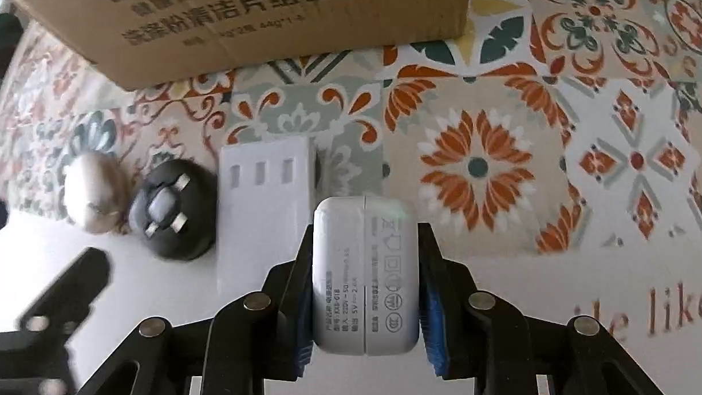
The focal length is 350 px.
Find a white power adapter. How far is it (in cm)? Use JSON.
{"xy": [363, 253], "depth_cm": 8.6}
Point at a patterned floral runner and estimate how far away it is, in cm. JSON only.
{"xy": [624, 91], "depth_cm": 15.9}
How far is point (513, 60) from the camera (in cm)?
17.6
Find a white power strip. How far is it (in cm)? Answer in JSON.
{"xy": [265, 179], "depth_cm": 15.8}
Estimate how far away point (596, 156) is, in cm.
15.1
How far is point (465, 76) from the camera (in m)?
0.178
